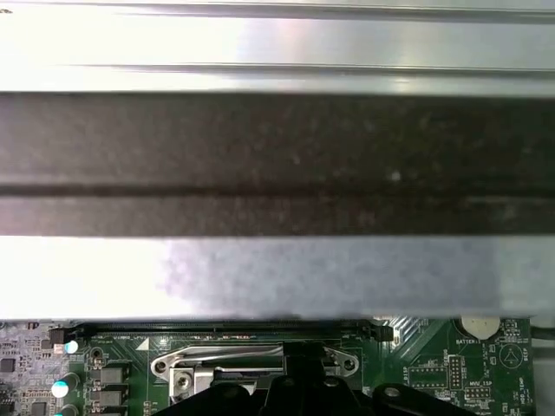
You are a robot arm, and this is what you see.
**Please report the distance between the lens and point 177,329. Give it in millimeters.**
It's roughly 171 mm from the lens.

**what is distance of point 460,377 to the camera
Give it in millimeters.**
173 mm, roughly.

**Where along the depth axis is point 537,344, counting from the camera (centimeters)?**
The camera is 19.2 cm from point 537,344.

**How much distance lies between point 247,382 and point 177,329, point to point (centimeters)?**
Looks like 4.3 cm.

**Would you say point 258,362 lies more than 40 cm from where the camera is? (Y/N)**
N

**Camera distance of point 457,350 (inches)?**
Point 457,350 sits about 6.9 in away.

